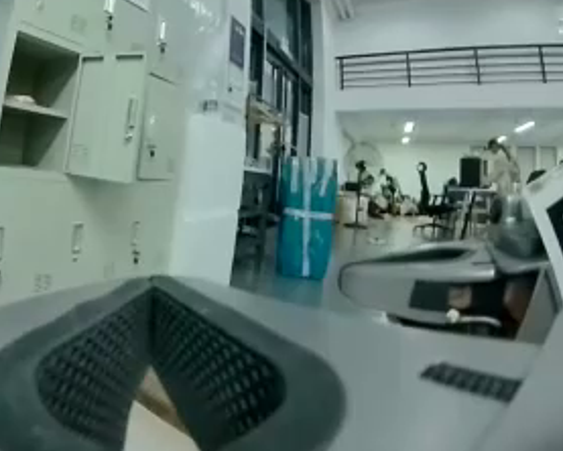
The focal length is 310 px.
Tell me the distance from the camera to point (244, 263). I need it in metres.
approximately 2.58 m
Would you say point (232, 114) is behind point (100, 145), depth-wise, from the camera's view?
yep
Tell me which of point (368, 19) and point (287, 141) is more distant from the lens.
point (368, 19)
depth from camera for point (13, 63)
I need it in metres.
approximately 0.77 m
what is distance of point (25, 92) to the camera
I need it in metres.
approximately 0.87 m
